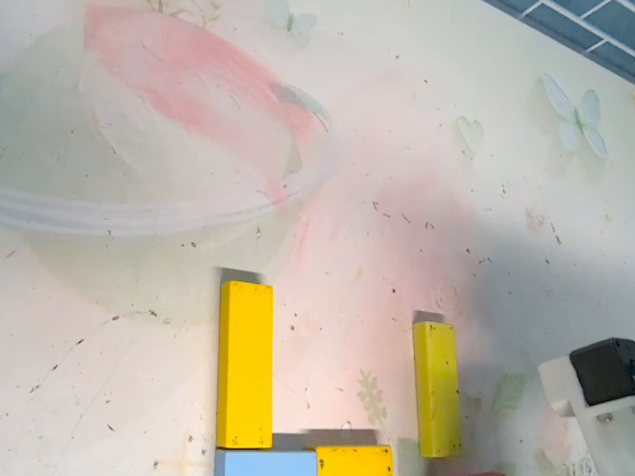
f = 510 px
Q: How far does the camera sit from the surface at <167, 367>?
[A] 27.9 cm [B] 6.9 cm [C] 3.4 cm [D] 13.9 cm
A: A
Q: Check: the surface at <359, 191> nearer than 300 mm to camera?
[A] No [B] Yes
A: A
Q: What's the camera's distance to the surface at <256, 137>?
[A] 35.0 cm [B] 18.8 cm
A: A
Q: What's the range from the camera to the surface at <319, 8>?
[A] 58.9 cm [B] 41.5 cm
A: B
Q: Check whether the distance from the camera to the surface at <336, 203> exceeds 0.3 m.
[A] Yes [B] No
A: A
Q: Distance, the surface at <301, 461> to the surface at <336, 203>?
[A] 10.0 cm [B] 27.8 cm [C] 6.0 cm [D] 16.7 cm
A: D
